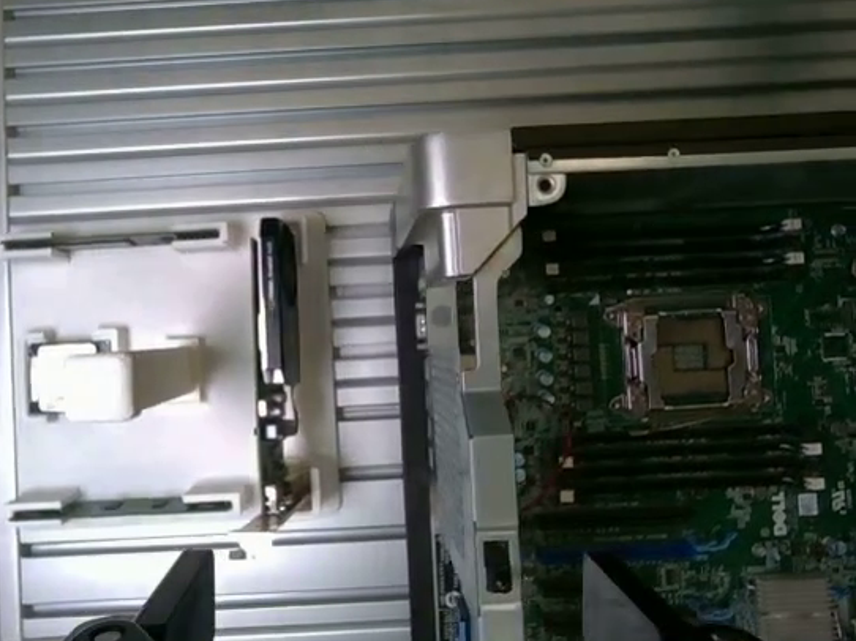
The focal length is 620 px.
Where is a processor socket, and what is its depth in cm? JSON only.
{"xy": [689, 351], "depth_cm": 38.4}
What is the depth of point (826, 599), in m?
0.374
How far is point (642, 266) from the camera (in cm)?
38.7
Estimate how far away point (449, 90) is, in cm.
41.4
